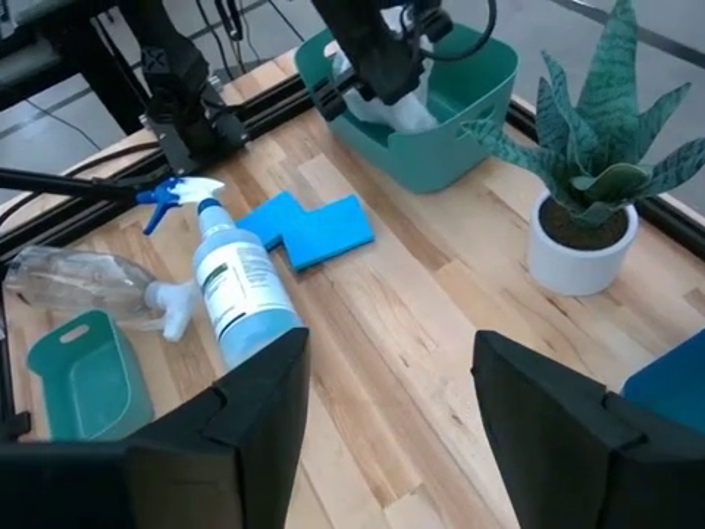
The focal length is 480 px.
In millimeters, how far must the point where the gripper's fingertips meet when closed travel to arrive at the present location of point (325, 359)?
415

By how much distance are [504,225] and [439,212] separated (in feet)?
0.260

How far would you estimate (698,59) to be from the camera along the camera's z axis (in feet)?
6.270

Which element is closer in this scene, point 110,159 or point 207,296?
point 207,296

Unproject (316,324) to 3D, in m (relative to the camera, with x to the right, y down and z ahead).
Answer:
(-0.041, 0.067, 0.540)

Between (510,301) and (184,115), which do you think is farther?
(184,115)

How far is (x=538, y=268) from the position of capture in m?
0.495

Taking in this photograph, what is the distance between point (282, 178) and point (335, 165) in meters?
0.079

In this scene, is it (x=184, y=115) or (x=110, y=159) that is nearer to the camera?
(x=184, y=115)

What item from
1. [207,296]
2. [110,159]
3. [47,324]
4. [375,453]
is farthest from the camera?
[110,159]

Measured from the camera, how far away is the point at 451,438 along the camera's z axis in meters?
0.441

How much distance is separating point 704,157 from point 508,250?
228 mm

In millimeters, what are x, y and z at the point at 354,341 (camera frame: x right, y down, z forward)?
(2, 84, 518)

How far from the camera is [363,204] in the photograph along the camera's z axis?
0.627m

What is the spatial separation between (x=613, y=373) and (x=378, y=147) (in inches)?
13.81

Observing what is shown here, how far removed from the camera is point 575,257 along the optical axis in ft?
1.455

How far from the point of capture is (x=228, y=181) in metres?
0.711

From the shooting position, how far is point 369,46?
1.616 feet

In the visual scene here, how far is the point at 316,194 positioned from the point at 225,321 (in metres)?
0.254

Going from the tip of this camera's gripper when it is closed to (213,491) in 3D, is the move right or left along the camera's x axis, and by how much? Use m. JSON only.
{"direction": "left", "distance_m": 0.025}

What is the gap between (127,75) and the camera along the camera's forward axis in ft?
3.394

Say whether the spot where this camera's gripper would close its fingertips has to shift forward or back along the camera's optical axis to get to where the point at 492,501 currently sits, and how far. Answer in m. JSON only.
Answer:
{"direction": "forward", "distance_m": 0.296}

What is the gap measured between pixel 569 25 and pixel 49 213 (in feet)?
7.580

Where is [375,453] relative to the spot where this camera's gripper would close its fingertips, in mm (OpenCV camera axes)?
(12, 158, 338)

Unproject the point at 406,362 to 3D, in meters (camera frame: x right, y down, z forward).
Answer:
(0.055, 0.101, 0.493)

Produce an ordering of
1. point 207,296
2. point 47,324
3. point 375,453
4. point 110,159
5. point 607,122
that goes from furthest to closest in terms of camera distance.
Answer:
1. point 110,159
2. point 47,324
3. point 207,296
4. point 375,453
5. point 607,122

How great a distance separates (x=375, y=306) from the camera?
21.18 inches
